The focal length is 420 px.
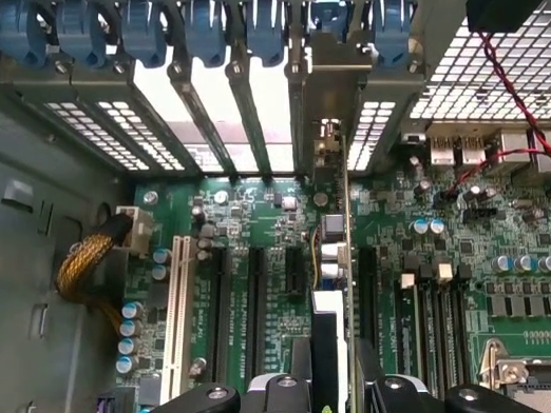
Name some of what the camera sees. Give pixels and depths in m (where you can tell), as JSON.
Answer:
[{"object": "motherboard", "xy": [471, 255], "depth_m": 0.229}, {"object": "gpu", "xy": [327, 329]}]

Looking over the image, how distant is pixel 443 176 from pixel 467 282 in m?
0.063

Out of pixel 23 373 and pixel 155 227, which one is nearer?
pixel 23 373

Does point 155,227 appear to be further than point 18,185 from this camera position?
Yes

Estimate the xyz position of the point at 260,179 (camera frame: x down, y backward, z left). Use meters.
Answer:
(-0.016, -0.249, 0.009)

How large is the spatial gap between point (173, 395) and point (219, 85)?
0.156 metres

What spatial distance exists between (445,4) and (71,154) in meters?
0.170

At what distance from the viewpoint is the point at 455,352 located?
0.217 metres

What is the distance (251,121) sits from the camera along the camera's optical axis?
17.7cm

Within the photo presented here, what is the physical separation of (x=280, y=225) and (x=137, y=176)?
0.089 meters

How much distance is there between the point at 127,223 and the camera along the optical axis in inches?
7.85

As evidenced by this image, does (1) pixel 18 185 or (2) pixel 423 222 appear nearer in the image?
(1) pixel 18 185

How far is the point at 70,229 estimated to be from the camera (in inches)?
7.85

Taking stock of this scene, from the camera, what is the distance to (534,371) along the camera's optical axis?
212 mm

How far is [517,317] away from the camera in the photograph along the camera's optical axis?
0.721 feet

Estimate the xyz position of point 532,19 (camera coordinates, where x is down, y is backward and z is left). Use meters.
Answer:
(-0.064, -0.134, -0.088)

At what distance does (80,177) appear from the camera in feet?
0.681

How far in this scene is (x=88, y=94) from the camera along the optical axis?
153 millimetres
